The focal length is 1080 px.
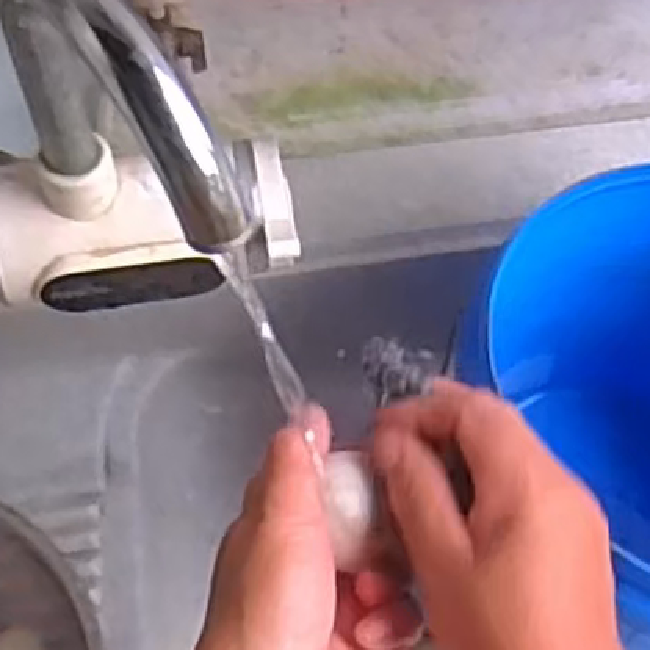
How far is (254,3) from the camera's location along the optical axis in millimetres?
591

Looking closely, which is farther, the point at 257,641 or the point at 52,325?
the point at 52,325

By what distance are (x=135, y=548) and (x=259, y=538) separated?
318mm

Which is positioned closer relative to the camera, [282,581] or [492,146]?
[282,581]

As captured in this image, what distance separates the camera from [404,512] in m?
0.411

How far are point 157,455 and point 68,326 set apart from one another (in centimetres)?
10.4

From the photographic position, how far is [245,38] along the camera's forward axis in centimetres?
61.7

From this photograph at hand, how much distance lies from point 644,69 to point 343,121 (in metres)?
0.205

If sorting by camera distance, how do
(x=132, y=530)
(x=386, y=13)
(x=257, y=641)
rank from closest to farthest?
1. (x=257, y=641)
2. (x=386, y=13)
3. (x=132, y=530)

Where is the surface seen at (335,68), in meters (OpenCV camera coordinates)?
(0.007, -0.158, 0.655)

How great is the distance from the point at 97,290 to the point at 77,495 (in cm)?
25.1

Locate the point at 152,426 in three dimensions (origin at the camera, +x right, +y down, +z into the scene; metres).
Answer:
(-0.114, 0.067, 0.737)

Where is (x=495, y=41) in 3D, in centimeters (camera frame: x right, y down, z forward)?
(10.5, -17.5, 65.3)

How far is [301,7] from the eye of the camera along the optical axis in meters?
0.596

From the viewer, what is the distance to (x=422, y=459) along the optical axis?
41.7cm

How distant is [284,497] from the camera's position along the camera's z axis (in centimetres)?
40.4

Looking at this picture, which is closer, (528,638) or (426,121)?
(528,638)

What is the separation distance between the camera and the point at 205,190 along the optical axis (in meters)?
0.321

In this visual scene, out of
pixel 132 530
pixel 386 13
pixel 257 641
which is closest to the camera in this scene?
pixel 257 641

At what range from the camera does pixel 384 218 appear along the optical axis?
705mm

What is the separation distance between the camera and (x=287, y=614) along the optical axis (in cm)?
38.2

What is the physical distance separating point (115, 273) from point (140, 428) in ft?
0.855

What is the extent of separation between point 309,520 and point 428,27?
13.73 inches
